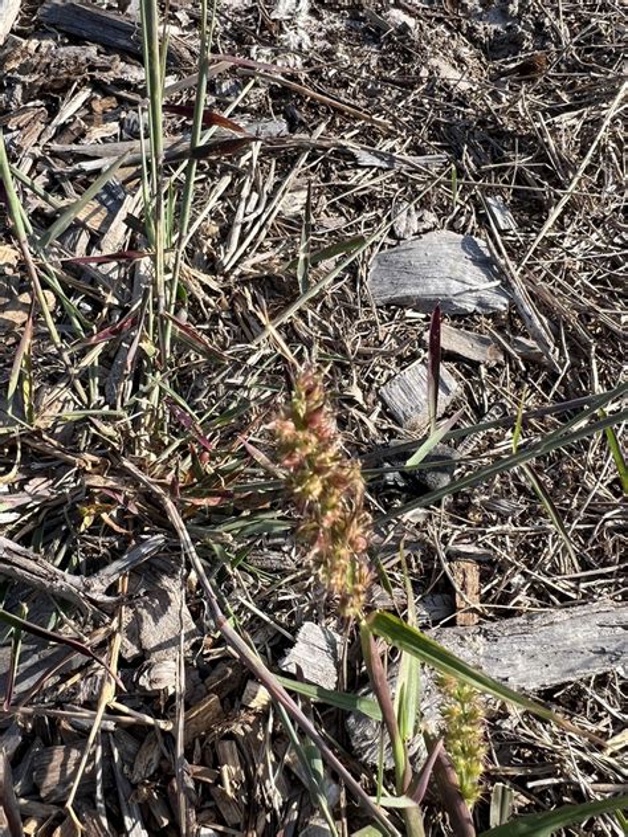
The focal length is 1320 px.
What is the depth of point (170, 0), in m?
0.632
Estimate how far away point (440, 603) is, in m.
0.517
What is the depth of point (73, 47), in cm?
60.1
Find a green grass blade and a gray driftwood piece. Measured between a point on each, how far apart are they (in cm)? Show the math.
Green grass blade: pixel (457, 666), depth: about 36.2 cm
Gray driftwood piece: pixel (439, 276), depth: about 58.4 cm
Gap in the image plane: about 13.3 cm
Depth gap = 58.4 - 36.2 = 22.2 cm
Straight-line distance = sqrt(gap in the image plane^2 + depth gap^2) = sqrt(13.3^2 + 22.2^2) = 25.9 cm
